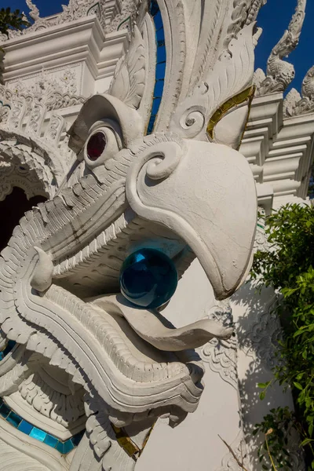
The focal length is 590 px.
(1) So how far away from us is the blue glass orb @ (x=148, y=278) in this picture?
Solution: The depth is 197.4 centimeters.
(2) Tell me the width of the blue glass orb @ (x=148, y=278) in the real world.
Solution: About 20.0 centimeters, judging by the image.
